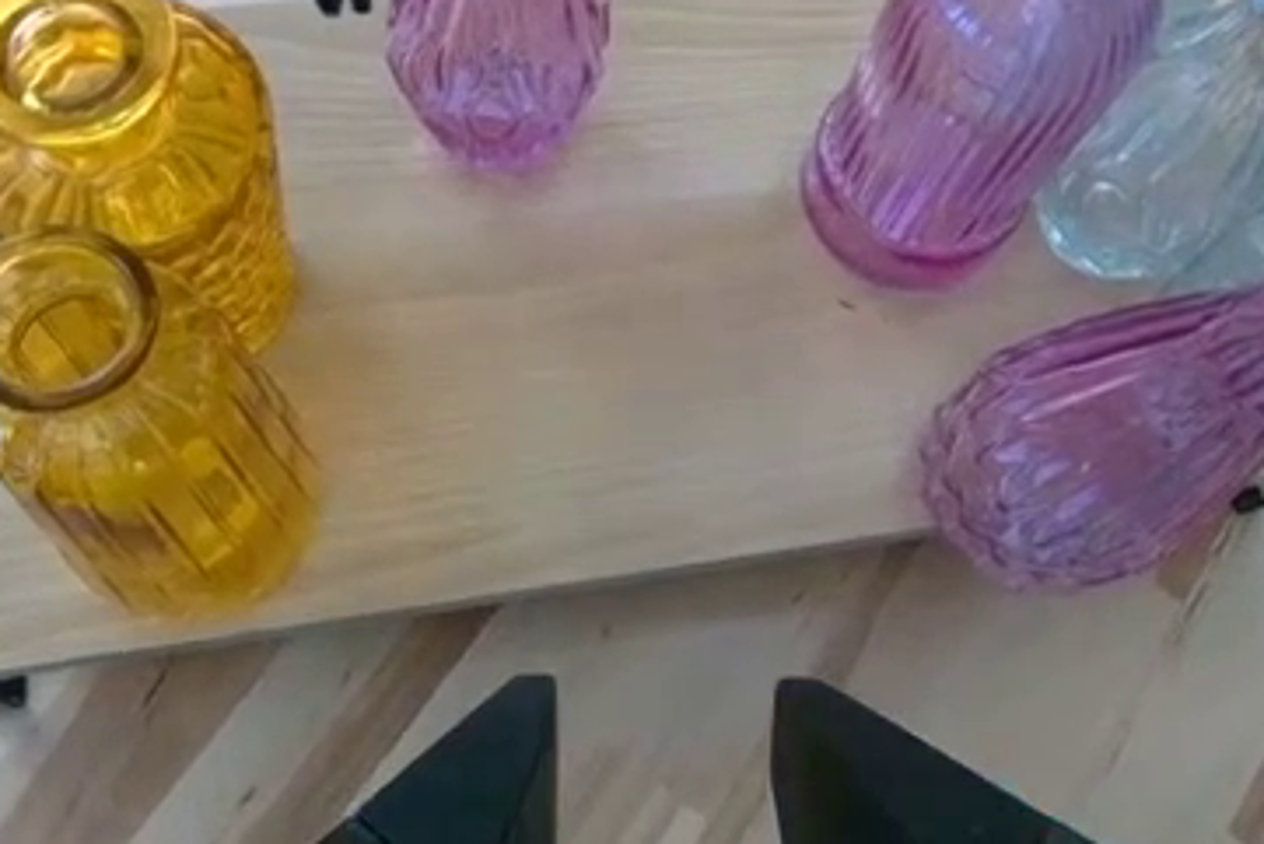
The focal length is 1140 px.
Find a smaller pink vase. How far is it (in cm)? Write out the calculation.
Position in the image: (495, 43)
Opposite edges: (390, 31), (607, 31)
Apparent size = 607 - 390 = 217 px
True size: about 5.6 cm
Distance from the camera = focal length * true size / apparent size = 1140 * 5.6 / 217 = 29.4 cm
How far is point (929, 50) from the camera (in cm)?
26.6
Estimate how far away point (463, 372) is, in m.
0.319
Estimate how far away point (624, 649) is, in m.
0.346
